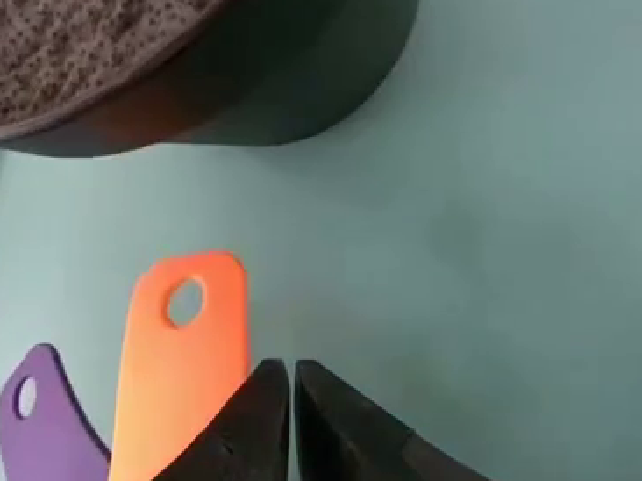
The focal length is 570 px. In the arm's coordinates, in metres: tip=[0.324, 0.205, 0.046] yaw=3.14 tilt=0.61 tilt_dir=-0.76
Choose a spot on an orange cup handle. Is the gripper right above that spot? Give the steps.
Orange cup handle: pixel (181, 376)
Spot straight below the gripper: (355, 365)
Offset right in the picture ≈ -0.023 m
Offset up in the picture ≈ 0.001 m
Picture right, in the arm's axes = (cos(yaw), sin(yaw)) = (cos(3.14), sin(3.14)) = (-1.000, 0.002)
Picture up, in the arm's axes = (-sin(yaw), cos(yaw)) = (-0.002, -1.000)
Move = offset right * picture right + offset up * picture up = -0.023 * (-1.000, 0.002) + 0.001 * (-0.002, -1.000) = (0.023, -0.001) m
Goal = tip + move = (0.324, 0.205) + (0.023, -0.001) = (0.347, 0.204) m
Length of the move = sqrt(0.023^2 + (-0.001)^2) = 0.023 m
Lined up (within 0.02 m)? 0.023 >= 0.02, so no
